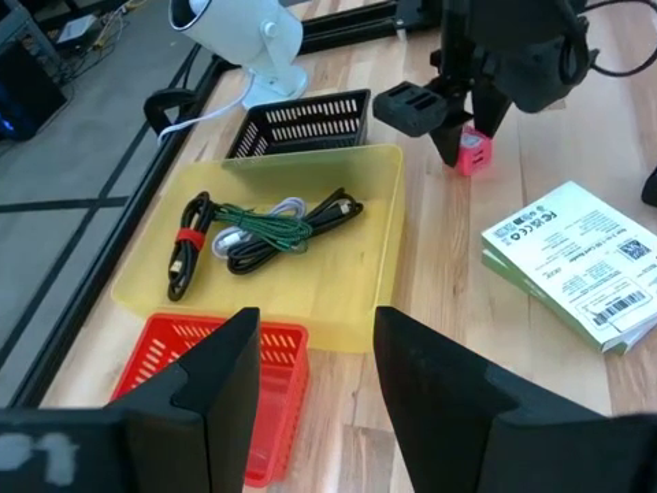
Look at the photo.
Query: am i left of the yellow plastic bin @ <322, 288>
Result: yes
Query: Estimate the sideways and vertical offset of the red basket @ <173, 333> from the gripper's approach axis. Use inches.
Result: 4.2 in left; 5.8 in down
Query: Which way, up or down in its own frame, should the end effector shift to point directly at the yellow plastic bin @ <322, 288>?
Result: down
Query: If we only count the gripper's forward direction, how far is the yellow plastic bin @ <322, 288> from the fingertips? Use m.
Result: 0.280 m
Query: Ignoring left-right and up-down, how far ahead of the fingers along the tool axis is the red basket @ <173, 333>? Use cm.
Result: 24.8 cm
